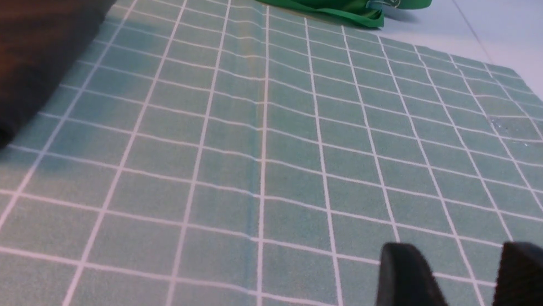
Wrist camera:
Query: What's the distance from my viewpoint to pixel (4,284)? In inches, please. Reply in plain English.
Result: The depth is 9.9 inches.
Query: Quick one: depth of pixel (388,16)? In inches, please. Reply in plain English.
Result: That's 28.5 inches.
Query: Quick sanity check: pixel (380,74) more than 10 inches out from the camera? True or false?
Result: true
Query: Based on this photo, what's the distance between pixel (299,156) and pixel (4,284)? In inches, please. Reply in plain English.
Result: Approximately 8.7 inches.
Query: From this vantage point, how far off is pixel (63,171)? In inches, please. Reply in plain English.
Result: Close to 12.6 inches.
